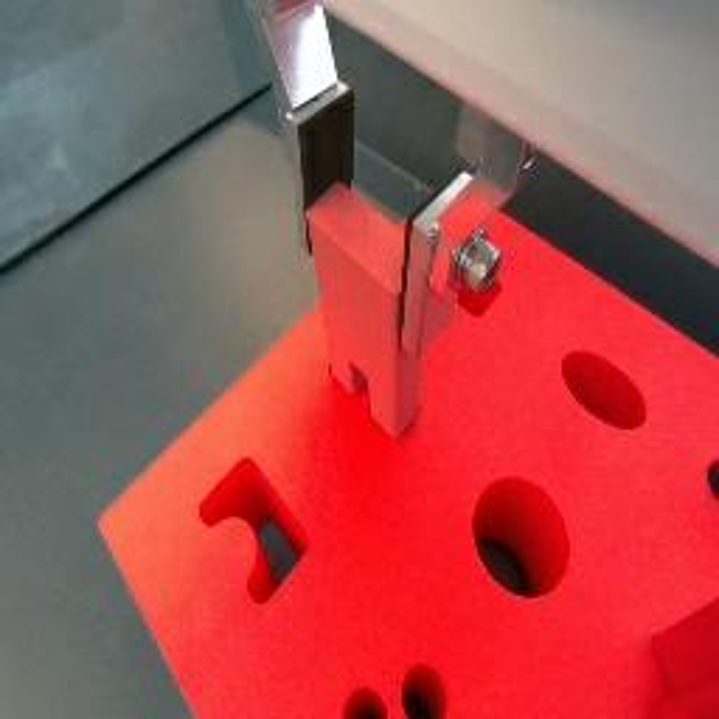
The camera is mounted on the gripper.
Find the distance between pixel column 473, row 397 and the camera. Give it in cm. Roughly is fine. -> 19 cm or so.
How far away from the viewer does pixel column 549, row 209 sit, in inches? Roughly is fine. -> Maybe 11 in.
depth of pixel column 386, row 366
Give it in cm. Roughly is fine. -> Pixel column 386, row 366 sits about 15 cm away.
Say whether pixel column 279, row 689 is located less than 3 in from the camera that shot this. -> no
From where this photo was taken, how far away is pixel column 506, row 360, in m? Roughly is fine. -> I'd say 0.20 m.
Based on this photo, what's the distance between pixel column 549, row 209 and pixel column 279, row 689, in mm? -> Straight line: 258 mm.
